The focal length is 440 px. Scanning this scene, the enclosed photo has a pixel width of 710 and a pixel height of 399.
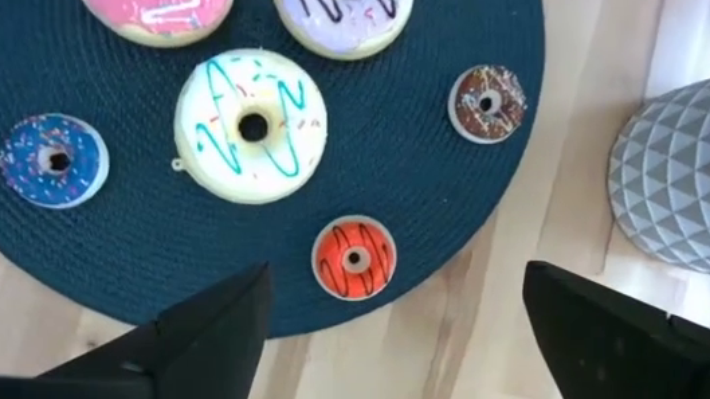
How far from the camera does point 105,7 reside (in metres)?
0.224

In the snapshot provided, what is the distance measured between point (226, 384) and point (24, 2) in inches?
10.41

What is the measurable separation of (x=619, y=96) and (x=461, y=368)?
0.223 metres

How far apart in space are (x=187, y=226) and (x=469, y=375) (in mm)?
205

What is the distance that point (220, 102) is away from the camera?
231mm

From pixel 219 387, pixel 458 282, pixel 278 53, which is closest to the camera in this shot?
pixel 219 387

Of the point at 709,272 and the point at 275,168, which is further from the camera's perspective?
the point at 709,272

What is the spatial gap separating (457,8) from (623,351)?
0.261 meters

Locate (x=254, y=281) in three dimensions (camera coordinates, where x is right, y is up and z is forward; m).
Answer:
(-0.021, -0.017, 0.093)

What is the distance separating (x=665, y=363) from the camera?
0.063 meters

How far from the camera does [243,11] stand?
0.262m

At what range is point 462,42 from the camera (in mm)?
284

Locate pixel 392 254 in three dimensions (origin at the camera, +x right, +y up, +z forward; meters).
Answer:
(0.023, -0.033, 0.261)

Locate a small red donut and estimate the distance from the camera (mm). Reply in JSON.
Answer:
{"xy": [356, 258], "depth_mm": 254}

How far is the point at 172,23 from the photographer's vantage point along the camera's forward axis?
9.01 inches

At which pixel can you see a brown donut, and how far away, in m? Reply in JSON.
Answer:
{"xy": [487, 102], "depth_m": 0.270}

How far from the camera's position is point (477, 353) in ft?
0.946

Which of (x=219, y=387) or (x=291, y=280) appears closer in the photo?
(x=219, y=387)

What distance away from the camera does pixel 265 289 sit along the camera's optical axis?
0.338 ft
